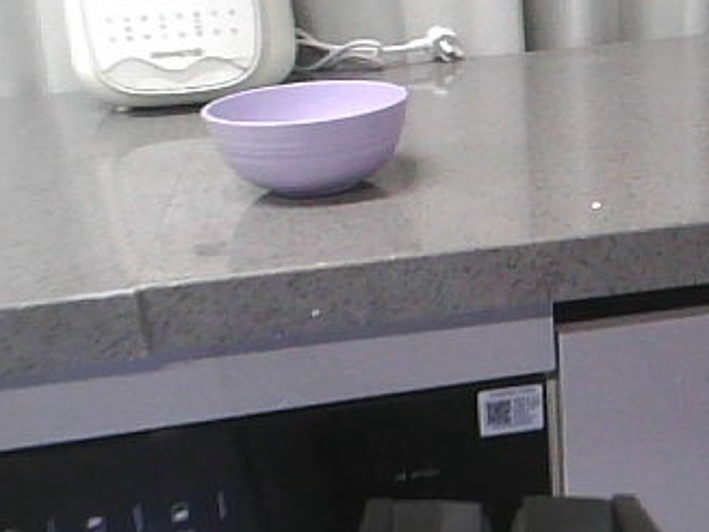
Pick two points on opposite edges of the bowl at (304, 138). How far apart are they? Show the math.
Actual size ≈ 11.4 cm
Edges: (215, 138), (397, 138)
Size in the image = 397 − 215 = 182 px
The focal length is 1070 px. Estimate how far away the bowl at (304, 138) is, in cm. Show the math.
Depth = focal length × actual size / size in the image = 1070 × 11.4 / 182 = 67.0 cm
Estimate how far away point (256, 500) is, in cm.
64.2
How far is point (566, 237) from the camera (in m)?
0.61
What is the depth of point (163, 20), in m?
0.95
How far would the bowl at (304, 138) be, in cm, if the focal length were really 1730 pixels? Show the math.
Depth = focal length × actual size / size in the image = 1730 × 11.4 / 182 = 108.4 cm
